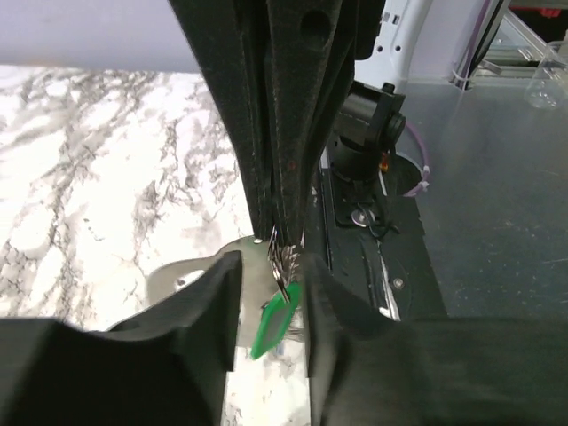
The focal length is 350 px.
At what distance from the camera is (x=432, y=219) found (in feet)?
1.52

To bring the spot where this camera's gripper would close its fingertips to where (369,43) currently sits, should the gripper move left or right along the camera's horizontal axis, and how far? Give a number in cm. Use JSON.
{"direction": "right", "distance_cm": 3.9}

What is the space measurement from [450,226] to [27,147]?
2.027ft

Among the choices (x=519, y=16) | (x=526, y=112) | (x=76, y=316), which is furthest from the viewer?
(x=519, y=16)

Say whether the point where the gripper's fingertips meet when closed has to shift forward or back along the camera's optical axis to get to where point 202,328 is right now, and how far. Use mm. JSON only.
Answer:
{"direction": "back", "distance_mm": 60}

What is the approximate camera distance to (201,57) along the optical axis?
9.5 cm

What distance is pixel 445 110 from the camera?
24.75 inches

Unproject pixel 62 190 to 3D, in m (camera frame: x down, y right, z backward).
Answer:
(-0.036, -0.303, -0.465)

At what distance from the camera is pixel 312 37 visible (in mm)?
89

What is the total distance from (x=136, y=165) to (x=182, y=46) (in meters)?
0.29

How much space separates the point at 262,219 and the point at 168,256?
311 millimetres

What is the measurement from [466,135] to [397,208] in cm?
22.9

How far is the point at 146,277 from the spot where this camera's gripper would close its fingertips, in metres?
0.29

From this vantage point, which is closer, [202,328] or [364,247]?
[202,328]

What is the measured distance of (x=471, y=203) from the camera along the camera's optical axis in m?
0.49

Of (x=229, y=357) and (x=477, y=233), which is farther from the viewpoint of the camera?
(x=477, y=233)

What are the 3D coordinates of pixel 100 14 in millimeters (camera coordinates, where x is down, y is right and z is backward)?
(-363, -333, -615)

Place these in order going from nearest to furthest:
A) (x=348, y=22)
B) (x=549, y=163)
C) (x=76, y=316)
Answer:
(x=348, y=22) < (x=76, y=316) < (x=549, y=163)

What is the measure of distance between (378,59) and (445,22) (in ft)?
1.19

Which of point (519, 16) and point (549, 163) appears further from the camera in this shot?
point (519, 16)

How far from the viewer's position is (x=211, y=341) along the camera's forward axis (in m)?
0.10

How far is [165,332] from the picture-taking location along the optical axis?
0.07 m

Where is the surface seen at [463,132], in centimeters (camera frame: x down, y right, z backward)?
(-14.5, 30.2, -59.0)

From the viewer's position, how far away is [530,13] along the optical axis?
101.8 cm

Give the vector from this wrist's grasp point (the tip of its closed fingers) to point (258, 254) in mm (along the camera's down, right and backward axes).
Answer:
(-4, -5, 9)

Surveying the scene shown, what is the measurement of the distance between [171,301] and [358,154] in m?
0.39

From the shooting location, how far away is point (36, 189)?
46.4 cm
